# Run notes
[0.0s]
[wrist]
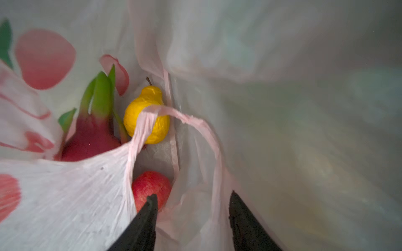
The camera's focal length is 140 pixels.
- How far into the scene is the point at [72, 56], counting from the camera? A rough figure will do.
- 216 millimeters
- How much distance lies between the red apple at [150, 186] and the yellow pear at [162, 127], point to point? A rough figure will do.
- 76 millimeters
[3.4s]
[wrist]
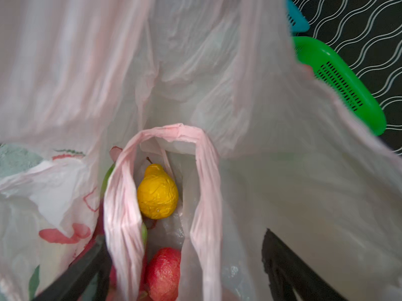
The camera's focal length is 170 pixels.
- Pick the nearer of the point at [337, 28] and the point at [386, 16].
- the point at [386, 16]
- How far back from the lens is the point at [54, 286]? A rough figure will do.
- 58 millimeters
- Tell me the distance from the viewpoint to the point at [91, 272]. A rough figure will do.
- 70 millimeters
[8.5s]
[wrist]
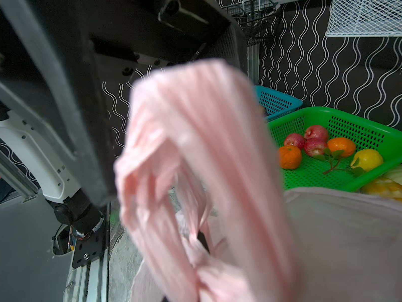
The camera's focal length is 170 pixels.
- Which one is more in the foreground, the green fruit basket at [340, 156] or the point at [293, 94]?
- the green fruit basket at [340, 156]
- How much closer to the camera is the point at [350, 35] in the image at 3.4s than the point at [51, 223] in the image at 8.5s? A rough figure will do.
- 71 millimeters
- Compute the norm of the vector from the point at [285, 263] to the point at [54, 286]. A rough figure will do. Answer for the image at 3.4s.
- 91 millimeters
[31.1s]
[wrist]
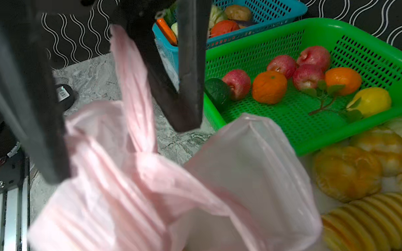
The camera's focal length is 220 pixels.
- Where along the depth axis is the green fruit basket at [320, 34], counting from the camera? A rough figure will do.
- 583 millimeters
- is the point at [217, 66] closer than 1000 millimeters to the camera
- yes
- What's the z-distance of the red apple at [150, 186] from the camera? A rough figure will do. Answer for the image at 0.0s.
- 186 millimeters
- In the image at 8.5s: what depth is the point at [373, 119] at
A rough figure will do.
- 475 millimeters
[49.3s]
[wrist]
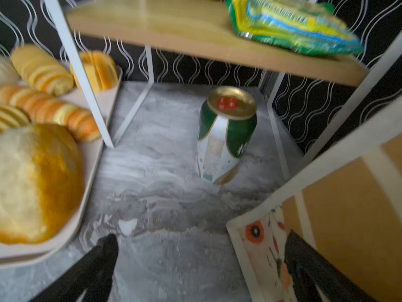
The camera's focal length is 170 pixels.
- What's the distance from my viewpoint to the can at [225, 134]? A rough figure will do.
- 173 millimeters
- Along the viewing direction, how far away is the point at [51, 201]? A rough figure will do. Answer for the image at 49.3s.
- 169 millimeters
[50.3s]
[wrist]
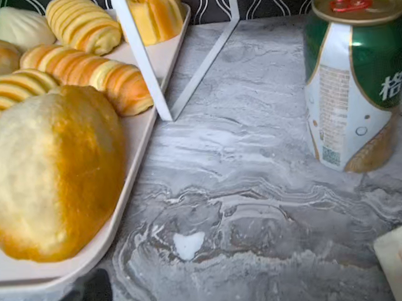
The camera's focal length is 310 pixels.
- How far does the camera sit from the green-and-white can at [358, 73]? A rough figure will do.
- 154 millimeters
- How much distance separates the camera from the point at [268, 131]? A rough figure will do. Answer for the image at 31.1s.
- 121 millimeters
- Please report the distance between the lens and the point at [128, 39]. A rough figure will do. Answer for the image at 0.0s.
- 242 millimeters
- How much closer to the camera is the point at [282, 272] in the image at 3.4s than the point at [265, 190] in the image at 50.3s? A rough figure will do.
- 150 millimeters
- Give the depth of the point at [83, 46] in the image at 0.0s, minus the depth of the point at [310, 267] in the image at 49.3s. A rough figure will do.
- 146 millimeters
